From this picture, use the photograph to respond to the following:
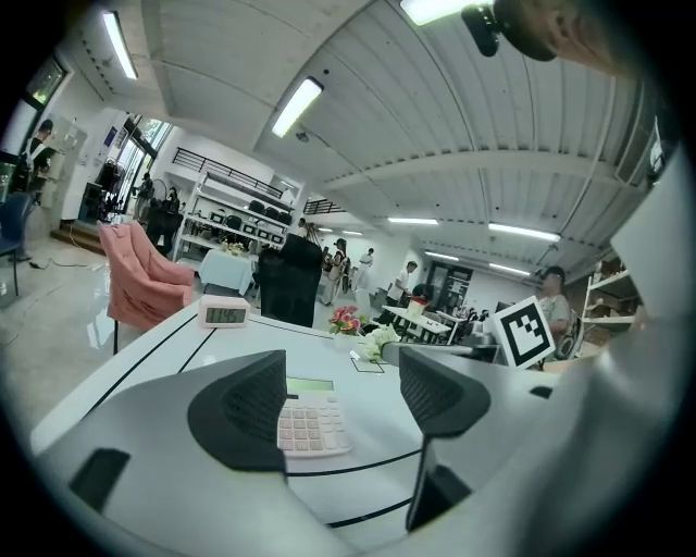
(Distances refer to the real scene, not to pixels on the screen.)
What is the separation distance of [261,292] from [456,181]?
9.742 ft

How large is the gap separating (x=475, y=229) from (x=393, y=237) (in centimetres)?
242.8

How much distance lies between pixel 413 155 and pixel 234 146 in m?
3.304

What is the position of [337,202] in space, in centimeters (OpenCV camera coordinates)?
(-22.5, -188.4, 412.5)

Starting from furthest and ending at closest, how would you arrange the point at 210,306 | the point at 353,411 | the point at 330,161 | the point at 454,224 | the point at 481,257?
the point at 481,257 → the point at 454,224 → the point at 330,161 → the point at 210,306 → the point at 353,411

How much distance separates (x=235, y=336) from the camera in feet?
1.220

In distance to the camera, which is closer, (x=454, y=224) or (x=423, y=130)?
(x=423, y=130)

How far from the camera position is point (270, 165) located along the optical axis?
288.9 centimetres

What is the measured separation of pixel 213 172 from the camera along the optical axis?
2102 millimetres

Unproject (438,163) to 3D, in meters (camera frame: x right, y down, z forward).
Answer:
(1.255, -1.498, 1.802)

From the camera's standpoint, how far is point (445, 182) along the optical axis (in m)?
2.243

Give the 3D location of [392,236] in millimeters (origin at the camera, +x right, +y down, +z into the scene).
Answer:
(1469, -1205, 5079)

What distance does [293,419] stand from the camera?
22.1 centimetres

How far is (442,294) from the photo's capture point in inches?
195.32

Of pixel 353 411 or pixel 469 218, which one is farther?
pixel 469 218

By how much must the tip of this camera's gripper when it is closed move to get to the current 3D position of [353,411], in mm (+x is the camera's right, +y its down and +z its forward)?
(8, 226, 165)

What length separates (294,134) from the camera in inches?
84.23

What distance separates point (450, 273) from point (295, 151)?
5.492 meters

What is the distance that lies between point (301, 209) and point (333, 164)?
121.0 centimetres

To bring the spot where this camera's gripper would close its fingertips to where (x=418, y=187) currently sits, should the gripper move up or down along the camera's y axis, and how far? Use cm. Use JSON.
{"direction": "up", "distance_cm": 167.2}

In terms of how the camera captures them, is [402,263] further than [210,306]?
Yes

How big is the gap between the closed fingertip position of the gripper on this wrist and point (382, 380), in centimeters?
39.8

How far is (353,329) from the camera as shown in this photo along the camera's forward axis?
0.477m

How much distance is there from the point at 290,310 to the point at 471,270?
5.665 metres

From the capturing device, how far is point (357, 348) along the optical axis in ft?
1.659

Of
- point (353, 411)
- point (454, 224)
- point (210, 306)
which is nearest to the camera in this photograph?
point (353, 411)

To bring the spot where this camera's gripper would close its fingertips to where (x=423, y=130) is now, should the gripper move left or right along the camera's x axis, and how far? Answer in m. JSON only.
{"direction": "right", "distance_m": 0.913}
